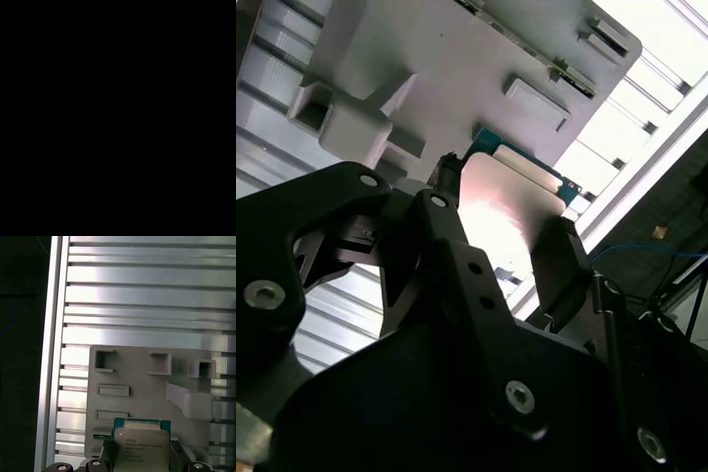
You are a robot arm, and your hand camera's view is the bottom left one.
Query: Depth check: which is nearer the camera, the grey plastic fixture seen at [153, 378] or pixel [31, 268]?
Result: the grey plastic fixture seen at [153, 378]
Query: Relative to the camera, is pixel [18, 372] farther off than the cpu seen at [141, 446]? Reply YES or NO.
Result: YES
Query: Compute the depth of pixel [68, 353] in camera coordinates.
Result: 36.3cm
Query: Where along the depth axis is pixel [162, 331], counting from the camera?
Result: 35.6cm
Query: Let me check the distance from pixel [68, 353] to the grey plastic fixture seen at [153, 378].
Result: 16.2cm
Query: I need to know if pixel [51, 387] is closer than 20cm to the camera. Reply YES or NO.
Result: NO
